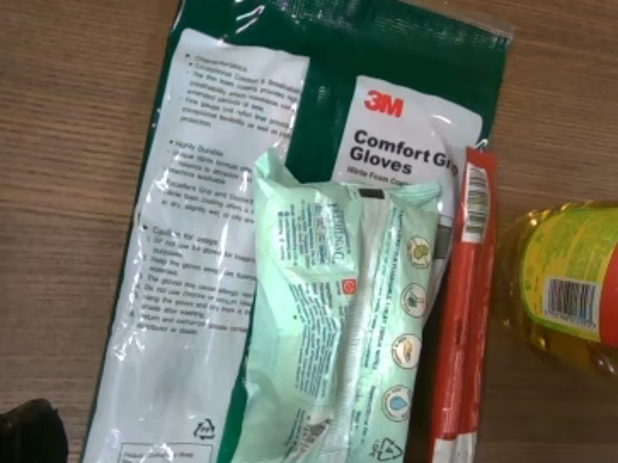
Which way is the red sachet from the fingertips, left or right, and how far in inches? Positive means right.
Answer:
+1.8
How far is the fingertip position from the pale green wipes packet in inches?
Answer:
3.8
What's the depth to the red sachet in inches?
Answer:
9.1
